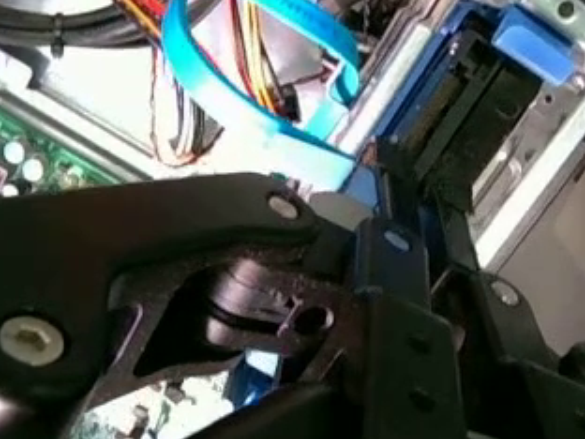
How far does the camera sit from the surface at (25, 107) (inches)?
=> 12.7 inches
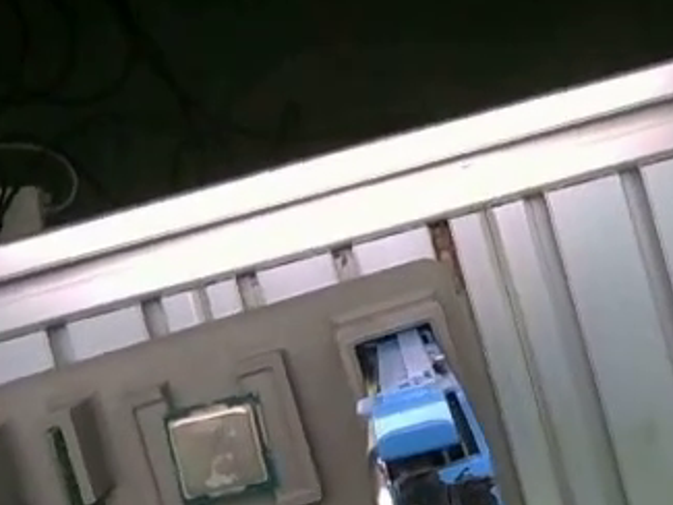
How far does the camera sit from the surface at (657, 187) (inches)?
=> 12.7 inches
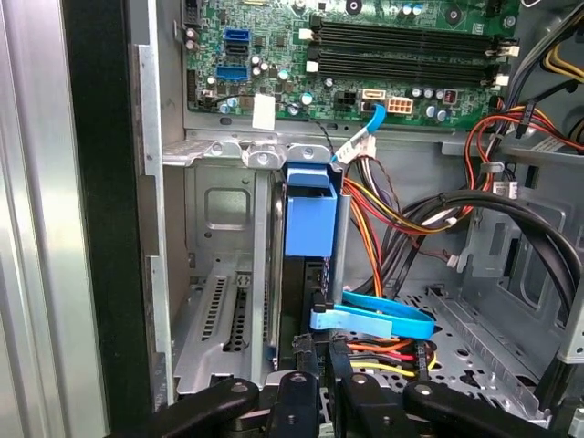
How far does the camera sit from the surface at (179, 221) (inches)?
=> 11.2 inches
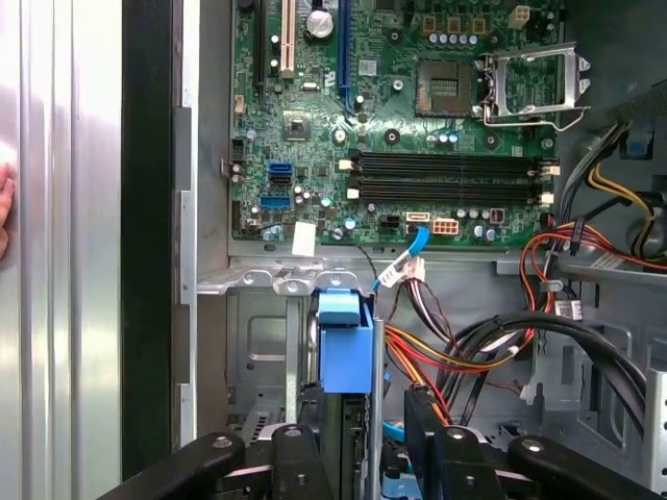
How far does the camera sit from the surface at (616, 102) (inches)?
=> 10.2 inches
